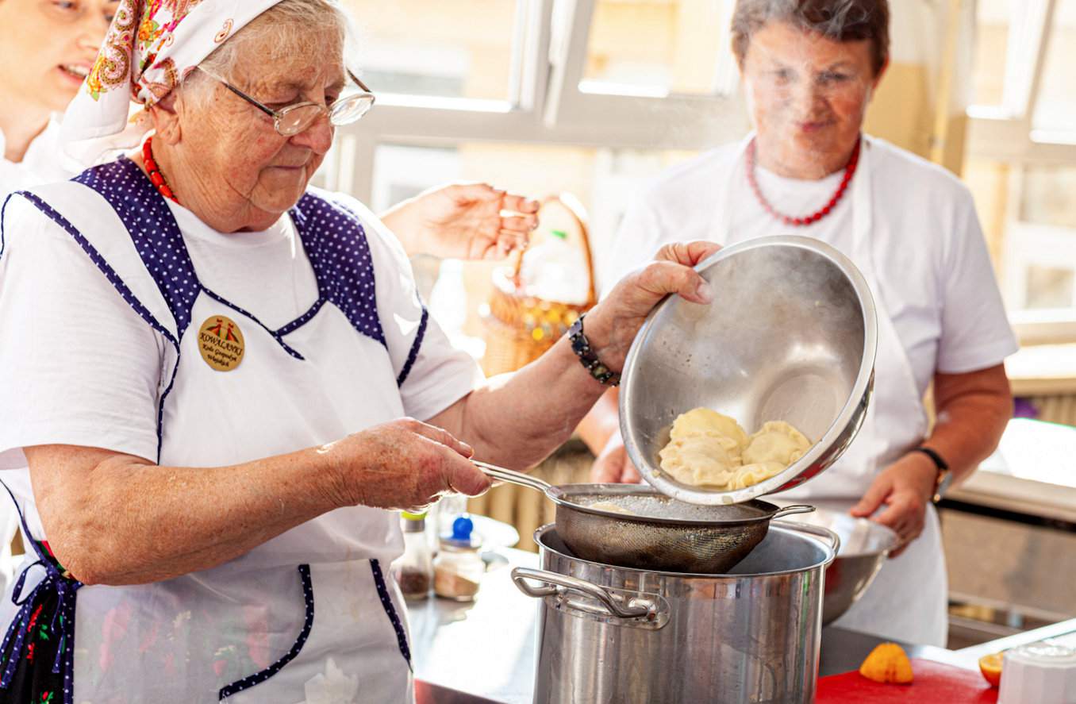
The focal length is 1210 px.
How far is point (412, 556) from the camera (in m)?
1.997
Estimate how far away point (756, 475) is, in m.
1.354
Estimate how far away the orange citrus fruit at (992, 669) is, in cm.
162.2
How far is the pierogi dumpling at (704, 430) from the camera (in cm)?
149.0
